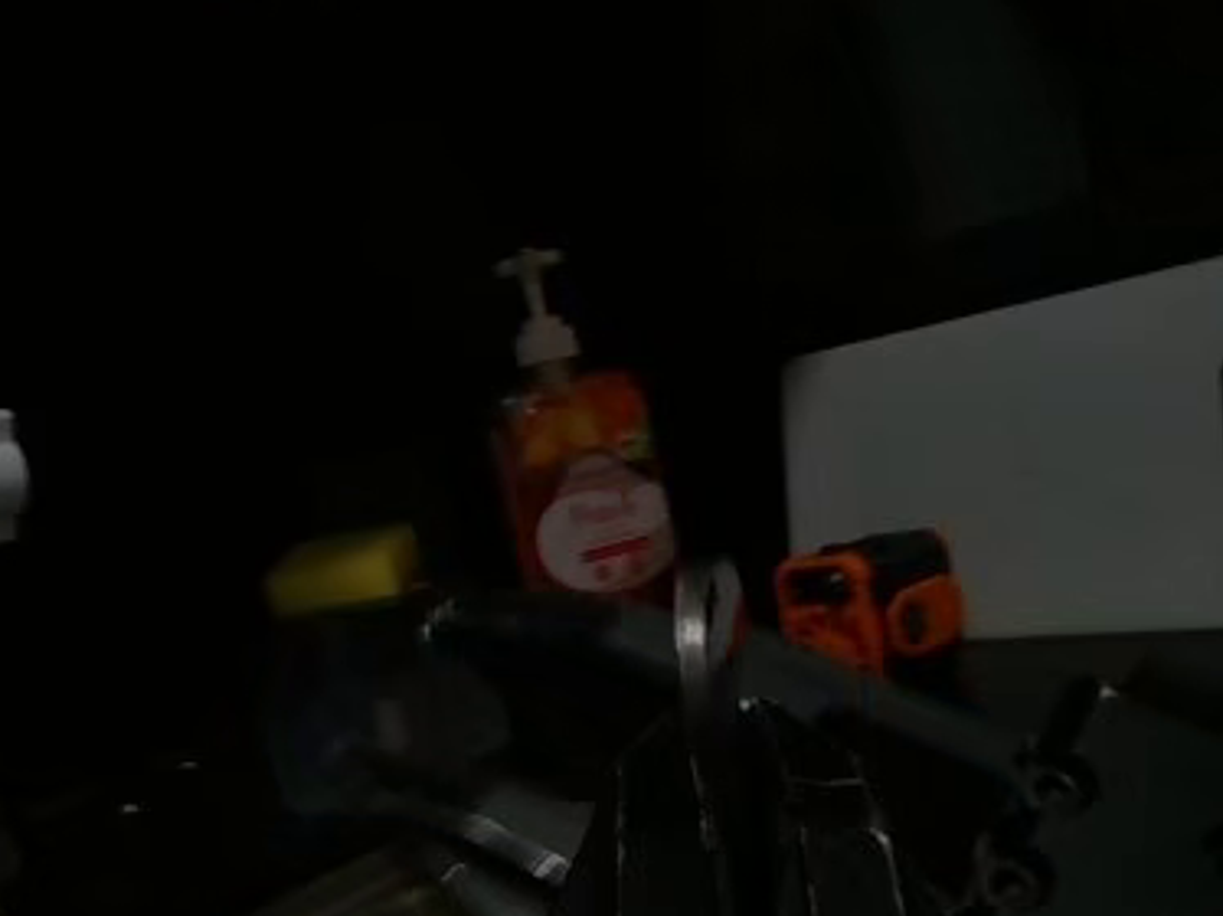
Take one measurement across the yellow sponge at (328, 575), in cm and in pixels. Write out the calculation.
True size ~ 8.1 cm
Endpoints: (268, 587), (416, 560)
Size in the image = sqrt((416 - 268)**2 + (587 - 560)**2) = 150 px
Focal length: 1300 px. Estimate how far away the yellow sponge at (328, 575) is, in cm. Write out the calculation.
Depth = focal length * true size / size in the image = 1300 * 8.1 / 150 = 70.2 cm
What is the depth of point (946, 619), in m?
0.686
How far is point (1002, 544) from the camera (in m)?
0.762
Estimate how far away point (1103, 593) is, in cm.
72.4
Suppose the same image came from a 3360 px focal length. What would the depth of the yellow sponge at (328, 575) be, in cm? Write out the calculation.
Depth = focal length * true size / size in the image = 3360 * 8.1 / 150 = 181.4 cm
